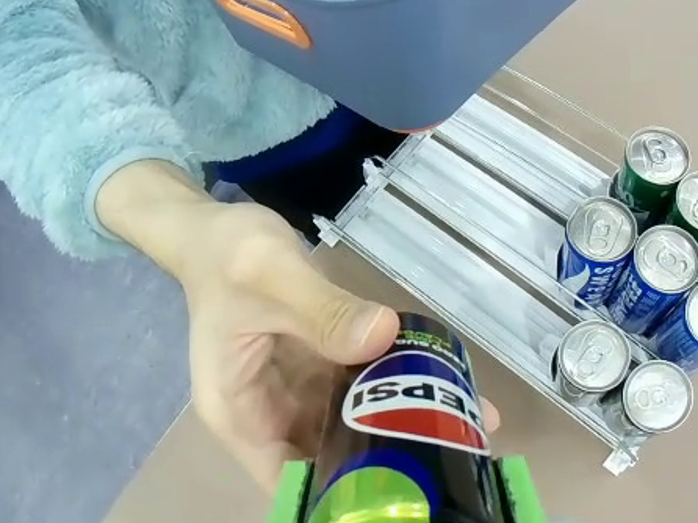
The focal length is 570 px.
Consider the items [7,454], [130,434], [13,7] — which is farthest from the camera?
[7,454]

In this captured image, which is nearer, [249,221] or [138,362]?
[249,221]

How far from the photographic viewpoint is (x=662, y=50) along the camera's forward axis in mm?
557

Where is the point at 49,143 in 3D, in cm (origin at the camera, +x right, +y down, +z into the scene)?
(-16.6, -6.7, 27.6)

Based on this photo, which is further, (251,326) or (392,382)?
(251,326)

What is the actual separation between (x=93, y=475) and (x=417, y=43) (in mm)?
1802

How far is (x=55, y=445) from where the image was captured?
1680 mm

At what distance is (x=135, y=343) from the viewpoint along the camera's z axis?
1.717 metres

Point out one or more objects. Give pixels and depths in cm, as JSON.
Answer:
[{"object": "black Pepsi can", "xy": [406, 472], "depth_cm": 10.7}]

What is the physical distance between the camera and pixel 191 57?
0.454m

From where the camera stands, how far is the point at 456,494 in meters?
0.103

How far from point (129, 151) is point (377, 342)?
181 mm

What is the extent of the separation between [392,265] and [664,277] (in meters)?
0.275

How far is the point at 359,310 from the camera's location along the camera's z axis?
6.87 inches

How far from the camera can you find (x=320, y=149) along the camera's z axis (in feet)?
2.125

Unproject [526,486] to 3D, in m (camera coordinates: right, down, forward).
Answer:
(0.042, 0.053, 0.121)

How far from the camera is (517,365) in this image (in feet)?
1.611

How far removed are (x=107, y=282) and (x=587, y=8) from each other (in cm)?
171.2
